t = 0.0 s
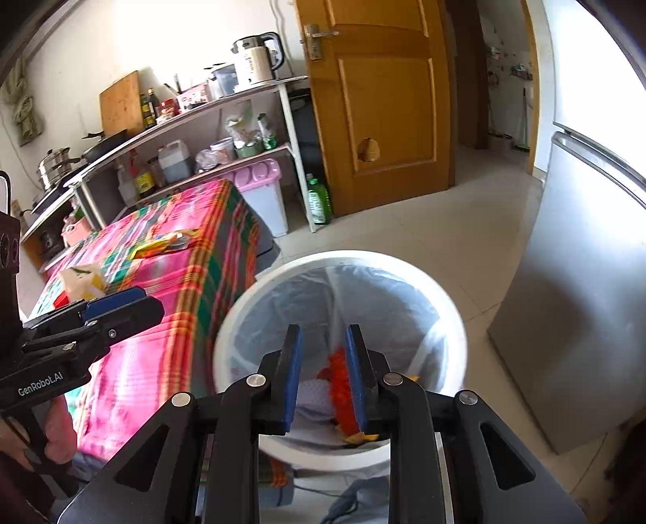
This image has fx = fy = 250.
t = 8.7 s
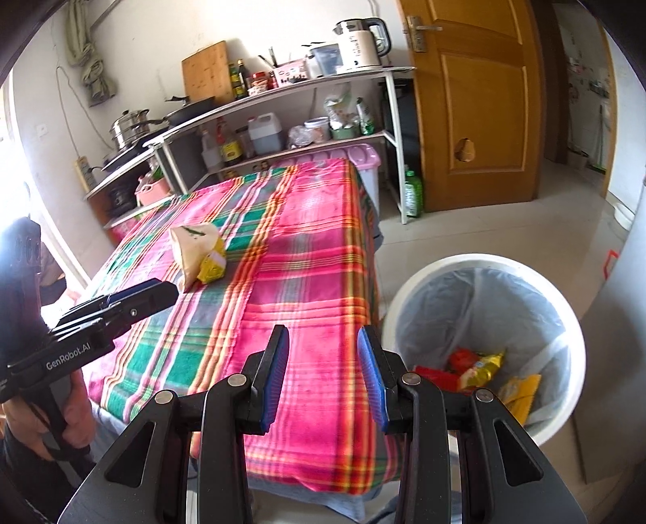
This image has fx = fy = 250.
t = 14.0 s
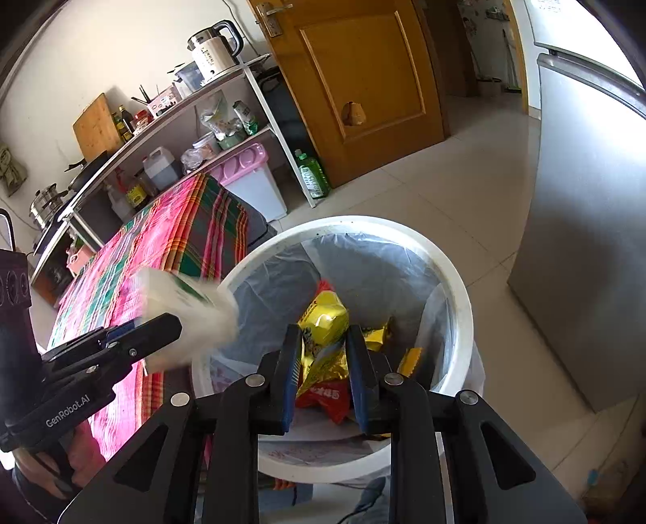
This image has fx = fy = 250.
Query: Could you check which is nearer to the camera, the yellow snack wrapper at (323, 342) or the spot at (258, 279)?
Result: yellow snack wrapper at (323, 342)
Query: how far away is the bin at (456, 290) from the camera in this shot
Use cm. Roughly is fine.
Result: 16
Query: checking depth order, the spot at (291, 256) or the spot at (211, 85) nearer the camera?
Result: spot at (291, 256)
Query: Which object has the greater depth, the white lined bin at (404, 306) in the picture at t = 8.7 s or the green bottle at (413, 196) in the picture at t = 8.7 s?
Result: green bottle
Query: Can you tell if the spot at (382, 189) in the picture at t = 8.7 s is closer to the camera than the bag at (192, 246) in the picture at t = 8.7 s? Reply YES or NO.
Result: NO
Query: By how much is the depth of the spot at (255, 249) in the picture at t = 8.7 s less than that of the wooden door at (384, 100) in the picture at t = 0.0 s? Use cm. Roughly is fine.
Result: 62
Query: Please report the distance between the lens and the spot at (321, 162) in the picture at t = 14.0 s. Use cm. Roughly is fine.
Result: 107
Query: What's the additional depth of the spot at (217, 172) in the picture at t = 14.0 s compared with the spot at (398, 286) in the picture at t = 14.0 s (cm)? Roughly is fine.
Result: 80
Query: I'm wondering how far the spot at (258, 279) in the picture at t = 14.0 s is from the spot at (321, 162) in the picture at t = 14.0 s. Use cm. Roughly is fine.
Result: 96
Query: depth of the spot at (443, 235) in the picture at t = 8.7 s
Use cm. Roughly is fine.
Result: 102
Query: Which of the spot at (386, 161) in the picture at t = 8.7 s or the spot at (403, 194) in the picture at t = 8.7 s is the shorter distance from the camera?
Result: spot at (403, 194) in the picture at t = 8.7 s
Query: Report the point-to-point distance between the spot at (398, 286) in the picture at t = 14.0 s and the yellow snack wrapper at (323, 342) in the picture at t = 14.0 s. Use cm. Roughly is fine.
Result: 16
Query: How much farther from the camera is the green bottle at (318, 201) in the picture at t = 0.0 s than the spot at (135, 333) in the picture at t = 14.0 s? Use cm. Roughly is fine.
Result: 102
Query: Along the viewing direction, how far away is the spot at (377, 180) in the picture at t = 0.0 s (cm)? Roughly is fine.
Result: 118
